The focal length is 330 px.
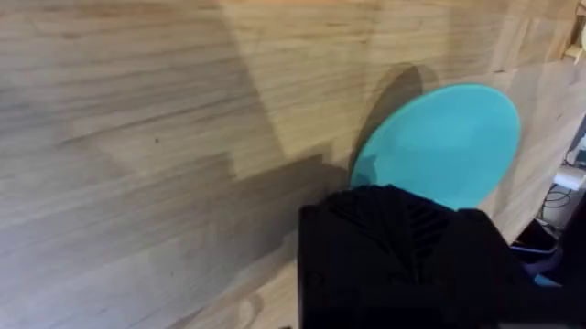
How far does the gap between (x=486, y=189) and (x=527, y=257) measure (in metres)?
1.51

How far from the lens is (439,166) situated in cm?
20.0

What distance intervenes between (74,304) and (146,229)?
3.3cm

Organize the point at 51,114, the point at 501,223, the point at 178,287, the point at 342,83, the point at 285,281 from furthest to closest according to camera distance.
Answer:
the point at 501,223 > the point at 285,281 > the point at 342,83 > the point at 178,287 > the point at 51,114

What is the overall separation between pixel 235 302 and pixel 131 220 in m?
0.08

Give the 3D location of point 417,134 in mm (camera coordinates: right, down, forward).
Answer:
(71, -19, 188)

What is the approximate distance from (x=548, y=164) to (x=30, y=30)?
90.3 centimetres

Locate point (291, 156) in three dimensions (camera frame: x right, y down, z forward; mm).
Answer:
(1, -5, 158)

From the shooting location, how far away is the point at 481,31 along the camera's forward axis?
24.4 centimetres

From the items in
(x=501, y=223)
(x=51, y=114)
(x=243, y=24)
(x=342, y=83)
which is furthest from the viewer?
(x=501, y=223)

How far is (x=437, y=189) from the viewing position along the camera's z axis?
8.14 inches

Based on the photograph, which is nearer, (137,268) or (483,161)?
(137,268)

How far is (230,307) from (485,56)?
265mm

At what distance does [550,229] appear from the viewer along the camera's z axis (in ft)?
7.08

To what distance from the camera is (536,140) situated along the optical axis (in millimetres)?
534

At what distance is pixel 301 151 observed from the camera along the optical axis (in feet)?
0.53

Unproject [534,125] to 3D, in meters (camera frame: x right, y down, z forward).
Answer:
(0.353, -0.061, 0.483)

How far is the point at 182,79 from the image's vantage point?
0.355ft

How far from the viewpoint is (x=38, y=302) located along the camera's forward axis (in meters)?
0.10

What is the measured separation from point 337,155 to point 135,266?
0.364 feet

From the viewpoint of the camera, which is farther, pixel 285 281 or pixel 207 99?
pixel 285 281

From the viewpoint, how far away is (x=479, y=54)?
0.847ft

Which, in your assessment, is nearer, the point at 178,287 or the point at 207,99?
the point at 207,99
